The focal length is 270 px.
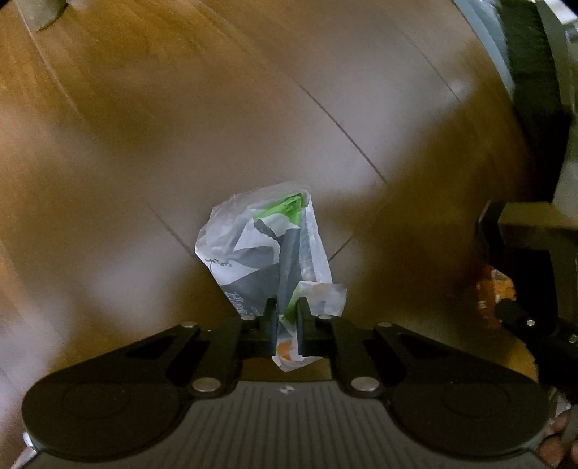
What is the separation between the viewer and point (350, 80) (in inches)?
8.04

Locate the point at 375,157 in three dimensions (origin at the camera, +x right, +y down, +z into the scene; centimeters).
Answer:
(7.4, -6.7, 21.0)

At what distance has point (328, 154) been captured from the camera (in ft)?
0.67

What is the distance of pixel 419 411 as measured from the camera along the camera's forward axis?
4.6 centimetres

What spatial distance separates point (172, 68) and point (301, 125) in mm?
122

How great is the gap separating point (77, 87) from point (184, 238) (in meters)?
0.18

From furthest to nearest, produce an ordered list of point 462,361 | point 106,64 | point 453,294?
1. point 453,294
2. point 106,64
3. point 462,361

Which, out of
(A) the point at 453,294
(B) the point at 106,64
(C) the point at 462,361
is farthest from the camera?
(A) the point at 453,294

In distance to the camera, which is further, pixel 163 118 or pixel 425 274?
pixel 425 274

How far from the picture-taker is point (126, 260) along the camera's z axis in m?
0.18

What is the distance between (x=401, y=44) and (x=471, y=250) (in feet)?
0.74

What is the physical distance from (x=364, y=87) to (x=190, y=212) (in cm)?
18.0

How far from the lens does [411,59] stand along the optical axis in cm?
21.2

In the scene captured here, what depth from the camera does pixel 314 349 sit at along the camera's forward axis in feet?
0.30

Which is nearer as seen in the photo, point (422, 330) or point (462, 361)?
point (462, 361)

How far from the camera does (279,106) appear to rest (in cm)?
19.7

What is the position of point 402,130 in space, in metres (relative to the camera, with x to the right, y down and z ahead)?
(0.103, -0.096, 0.213)

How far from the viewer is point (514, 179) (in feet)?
0.79

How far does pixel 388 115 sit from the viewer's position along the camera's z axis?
0.21m

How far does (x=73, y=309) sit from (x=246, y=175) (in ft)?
0.63

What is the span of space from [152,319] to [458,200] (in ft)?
0.97

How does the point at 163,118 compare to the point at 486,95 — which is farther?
the point at 486,95

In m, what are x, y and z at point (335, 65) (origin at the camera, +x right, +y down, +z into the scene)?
(0.044, -0.152, 0.201)
